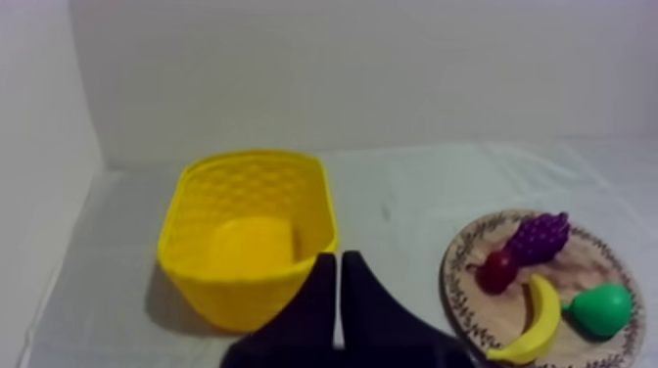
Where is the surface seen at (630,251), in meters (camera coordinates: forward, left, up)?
(0.502, -0.529, -0.112)

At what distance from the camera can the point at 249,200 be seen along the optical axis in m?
0.563

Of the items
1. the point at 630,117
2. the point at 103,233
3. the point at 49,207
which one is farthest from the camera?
the point at 630,117

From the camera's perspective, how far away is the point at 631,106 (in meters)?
0.797

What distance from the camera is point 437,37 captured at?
654 millimetres

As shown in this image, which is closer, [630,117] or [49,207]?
[49,207]

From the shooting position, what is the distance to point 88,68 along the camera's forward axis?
0.582 m

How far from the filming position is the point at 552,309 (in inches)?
15.03

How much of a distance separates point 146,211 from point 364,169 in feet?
1.306

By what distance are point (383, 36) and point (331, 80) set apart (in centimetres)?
12.6

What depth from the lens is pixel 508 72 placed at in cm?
70.9

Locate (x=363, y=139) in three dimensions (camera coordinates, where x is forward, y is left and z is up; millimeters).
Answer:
(750, -69, 95)

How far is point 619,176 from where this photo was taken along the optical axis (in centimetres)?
69.2

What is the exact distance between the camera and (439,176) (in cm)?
68.3

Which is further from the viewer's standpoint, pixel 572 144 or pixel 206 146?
pixel 572 144

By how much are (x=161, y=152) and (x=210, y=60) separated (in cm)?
21.2

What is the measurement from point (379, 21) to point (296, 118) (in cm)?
24.0

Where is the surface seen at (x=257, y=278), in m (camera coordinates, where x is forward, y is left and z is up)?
(0.338, 0.066, -0.084)

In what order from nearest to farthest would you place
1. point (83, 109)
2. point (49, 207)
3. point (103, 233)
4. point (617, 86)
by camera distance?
1. point (49, 207)
2. point (103, 233)
3. point (83, 109)
4. point (617, 86)

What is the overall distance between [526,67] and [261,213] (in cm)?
62.0

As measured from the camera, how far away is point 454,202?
0.623 meters

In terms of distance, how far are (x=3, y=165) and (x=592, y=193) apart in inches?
39.71

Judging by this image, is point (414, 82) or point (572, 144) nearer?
point (414, 82)
